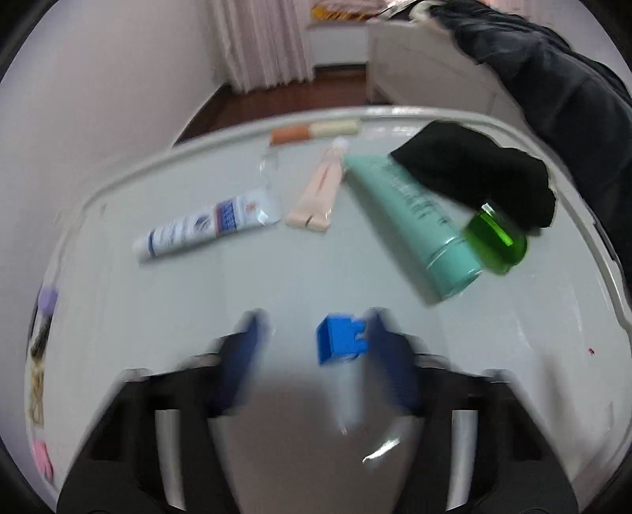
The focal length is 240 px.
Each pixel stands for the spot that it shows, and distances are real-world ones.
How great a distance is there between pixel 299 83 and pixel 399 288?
1776 mm

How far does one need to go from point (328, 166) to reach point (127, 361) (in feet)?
0.663

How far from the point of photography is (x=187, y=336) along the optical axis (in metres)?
0.118

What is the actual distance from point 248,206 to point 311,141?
0.092 metres

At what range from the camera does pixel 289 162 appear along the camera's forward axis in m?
0.190

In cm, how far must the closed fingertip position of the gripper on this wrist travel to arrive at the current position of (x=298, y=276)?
2.6

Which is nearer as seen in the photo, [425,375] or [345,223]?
[425,375]

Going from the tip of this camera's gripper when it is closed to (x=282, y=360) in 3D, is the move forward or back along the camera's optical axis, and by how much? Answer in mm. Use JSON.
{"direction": "back", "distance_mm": 22}

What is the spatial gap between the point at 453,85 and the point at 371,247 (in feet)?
1.793

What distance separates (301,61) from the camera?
4.149ft

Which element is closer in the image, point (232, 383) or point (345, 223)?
point (232, 383)

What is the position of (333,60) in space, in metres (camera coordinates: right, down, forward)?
(0.121, -1.449, 1.361)

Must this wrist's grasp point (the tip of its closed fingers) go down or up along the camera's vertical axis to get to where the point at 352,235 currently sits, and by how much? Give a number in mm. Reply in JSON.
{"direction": "up", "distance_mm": 48}

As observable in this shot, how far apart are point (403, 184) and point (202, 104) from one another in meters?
1.573

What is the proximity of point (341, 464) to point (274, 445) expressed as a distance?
32mm

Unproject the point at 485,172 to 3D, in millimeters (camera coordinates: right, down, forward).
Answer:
(104, -53, 118)

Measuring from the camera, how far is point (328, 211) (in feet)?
0.513

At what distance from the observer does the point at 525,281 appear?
11.3cm

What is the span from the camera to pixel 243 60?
1.184m

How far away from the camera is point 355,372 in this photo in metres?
0.102

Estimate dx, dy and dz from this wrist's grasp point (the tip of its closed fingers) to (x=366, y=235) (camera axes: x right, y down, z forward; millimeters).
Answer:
(30, -48, 14)

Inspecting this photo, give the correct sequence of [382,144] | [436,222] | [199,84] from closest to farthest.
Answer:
[436,222] → [382,144] → [199,84]

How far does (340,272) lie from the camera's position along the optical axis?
132 millimetres

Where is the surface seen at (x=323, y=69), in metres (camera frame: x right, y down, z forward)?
(0.042, -1.389, 1.414)

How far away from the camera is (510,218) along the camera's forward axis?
11.2 centimetres

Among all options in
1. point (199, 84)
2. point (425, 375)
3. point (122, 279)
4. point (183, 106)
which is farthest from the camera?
point (199, 84)

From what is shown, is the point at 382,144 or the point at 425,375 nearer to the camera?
the point at 425,375
